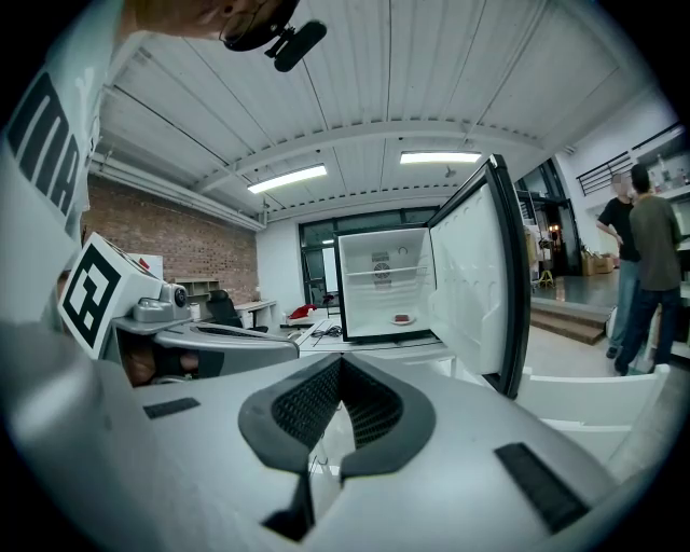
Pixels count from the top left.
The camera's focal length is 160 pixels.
The estimated depth of the fridge at <383, 284> from the camera is 83.5 cm.
The estimated depth of pixel <196, 214> from the camera is 232.7 cm.
The estimated depth of pixel <381, 288> from the camera is 83.5 cm.
The estimated depth of pixel <450, 135> from the camera is 149.9 cm.
The estimated depth of pixel <228, 260> from the camera is 306.5 cm.
The estimated depth of pixel <406, 228> from the camera is 63.1 cm.
The range from the camera to pixel <376, 302> is 83.5 cm.
Seen from the camera, pixel <438, 284> lies at a depth of 54.5 cm.
